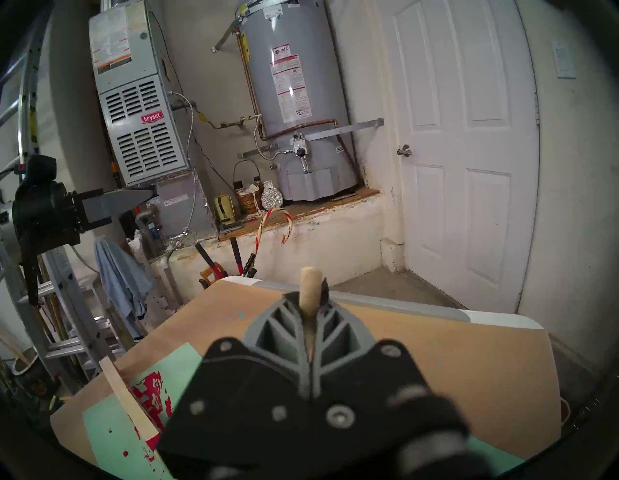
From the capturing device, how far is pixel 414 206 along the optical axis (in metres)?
1.420

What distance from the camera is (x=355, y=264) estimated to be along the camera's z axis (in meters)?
1.770

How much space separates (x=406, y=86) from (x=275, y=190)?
1.073 metres

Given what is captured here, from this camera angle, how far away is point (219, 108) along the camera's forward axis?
70.54 inches

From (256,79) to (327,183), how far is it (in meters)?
0.837

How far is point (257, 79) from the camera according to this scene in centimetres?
147.1

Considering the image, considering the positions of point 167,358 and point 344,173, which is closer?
point 167,358

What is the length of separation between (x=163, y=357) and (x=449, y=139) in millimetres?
1298

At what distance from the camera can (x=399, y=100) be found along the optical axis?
4.053 ft

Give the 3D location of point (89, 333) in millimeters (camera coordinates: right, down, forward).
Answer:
(-1017, 461, 901)

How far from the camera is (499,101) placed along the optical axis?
72.6cm

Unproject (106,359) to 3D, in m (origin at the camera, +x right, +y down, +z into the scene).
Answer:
(-0.326, 0.203, 0.317)

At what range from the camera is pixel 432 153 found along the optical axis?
3.777 feet

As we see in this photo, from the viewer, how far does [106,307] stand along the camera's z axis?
1191mm

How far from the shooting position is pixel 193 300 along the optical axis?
0.504m

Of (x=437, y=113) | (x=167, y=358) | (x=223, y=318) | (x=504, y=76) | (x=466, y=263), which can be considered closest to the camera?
(x=167, y=358)

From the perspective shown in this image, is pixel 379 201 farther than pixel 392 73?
Yes

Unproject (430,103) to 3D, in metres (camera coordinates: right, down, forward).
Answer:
(0.602, -0.636, 1.051)

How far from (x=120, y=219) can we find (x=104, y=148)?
0.519 m

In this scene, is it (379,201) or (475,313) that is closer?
(475,313)

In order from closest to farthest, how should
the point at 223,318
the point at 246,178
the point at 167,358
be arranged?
the point at 167,358 → the point at 223,318 → the point at 246,178

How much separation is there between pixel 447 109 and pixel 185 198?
1504mm

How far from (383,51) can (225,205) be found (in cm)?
134.4
